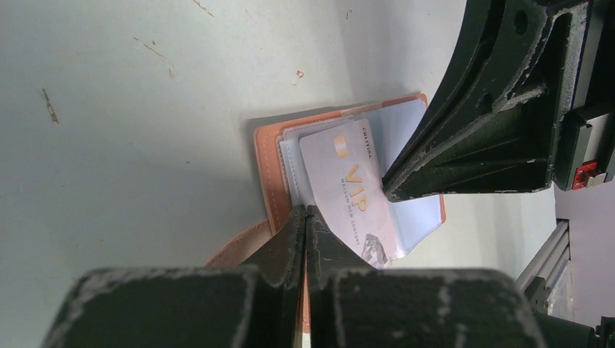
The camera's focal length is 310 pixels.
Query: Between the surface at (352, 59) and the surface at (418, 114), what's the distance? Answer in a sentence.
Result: The distance from the surface at (352, 59) to the surface at (418, 114) is 7.0 cm.
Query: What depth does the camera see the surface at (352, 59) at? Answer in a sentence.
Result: Judging by eye, the surface at (352, 59) is 18.7 cm from the camera.
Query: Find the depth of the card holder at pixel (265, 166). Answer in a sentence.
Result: The scene depth at the card holder at pixel (265, 166) is 14.3 cm.
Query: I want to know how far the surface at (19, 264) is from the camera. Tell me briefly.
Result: The scene depth at the surface at (19, 264) is 9.1 cm.
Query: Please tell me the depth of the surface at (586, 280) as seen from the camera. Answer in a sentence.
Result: The surface at (586, 280) has a depth from the camera of 57.5 cm.
